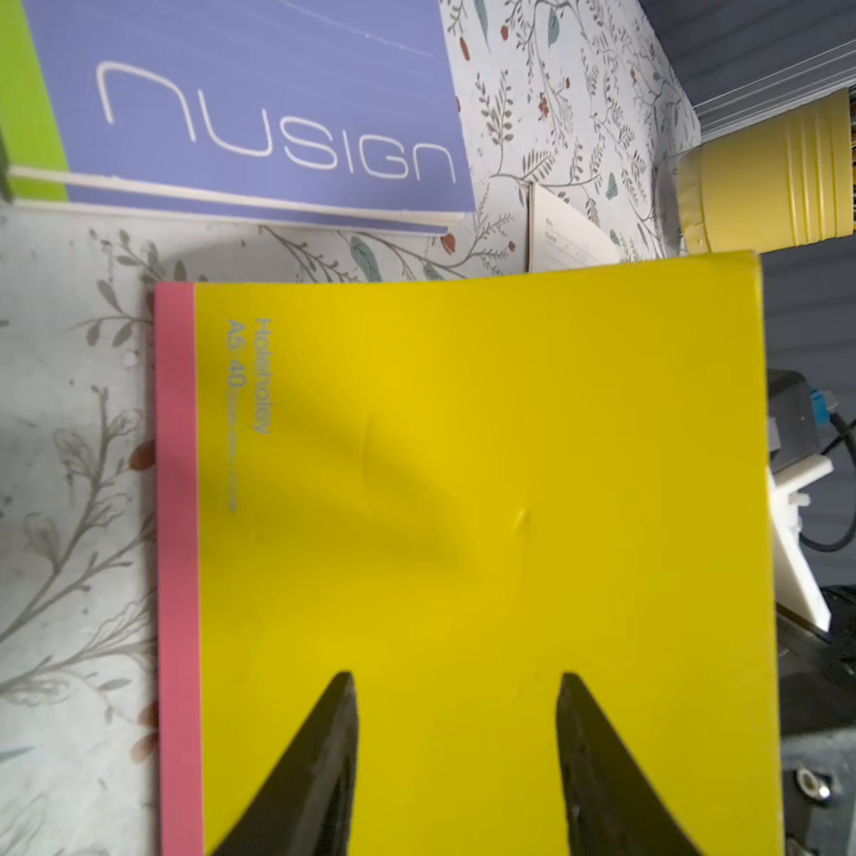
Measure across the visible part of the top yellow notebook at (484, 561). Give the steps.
True size ≈ 14.1 cm
Endpoints: (159, 572), (769, 553)
Apparent size = √((769 − 159)² + (572 − 553)²) = 610 px
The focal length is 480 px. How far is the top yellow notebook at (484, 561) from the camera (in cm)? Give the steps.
Depth = focal length × true size / apparent size = 480 × 14.1 / 610 = 11.1 cm
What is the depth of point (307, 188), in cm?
14.6
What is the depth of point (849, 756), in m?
0.122
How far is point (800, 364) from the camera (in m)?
0.692
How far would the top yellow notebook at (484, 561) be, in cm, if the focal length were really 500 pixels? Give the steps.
Depth = focal length × true size / apparent size = 500 × 14.1 / 610 = 11.6 cm
